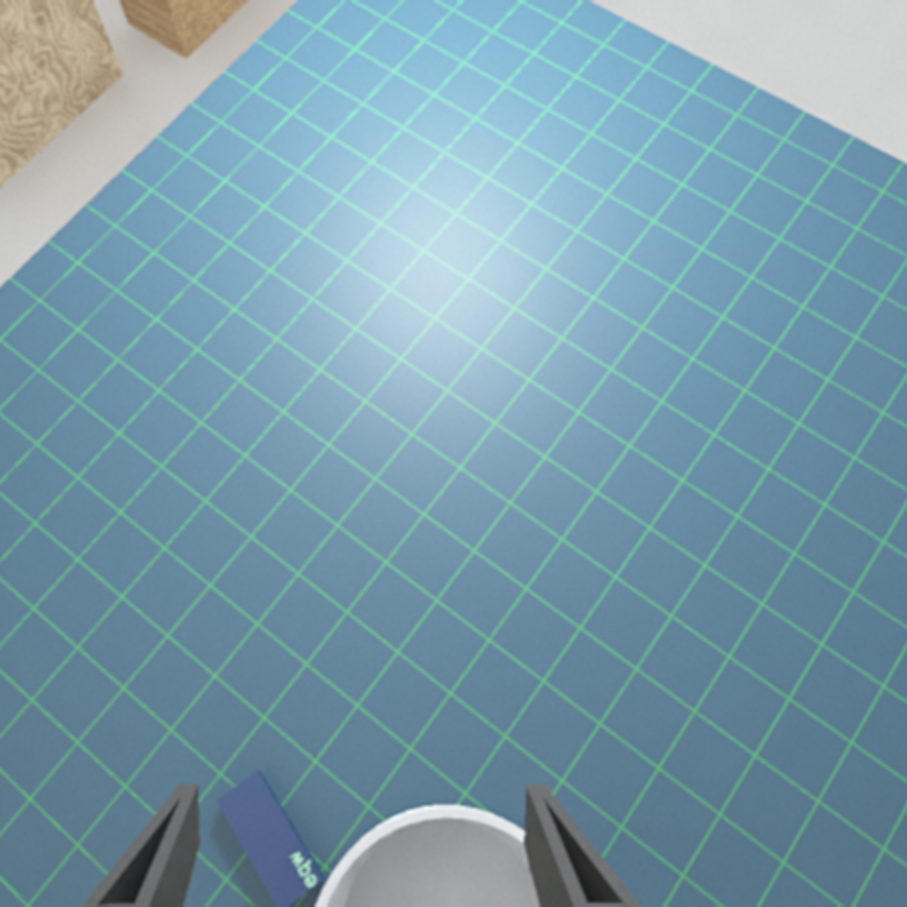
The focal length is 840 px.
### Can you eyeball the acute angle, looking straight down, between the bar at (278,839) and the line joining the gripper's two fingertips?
55°.

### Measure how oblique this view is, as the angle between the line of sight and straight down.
20°.

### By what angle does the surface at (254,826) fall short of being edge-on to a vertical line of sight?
90°.

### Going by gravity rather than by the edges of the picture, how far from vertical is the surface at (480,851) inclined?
90°.

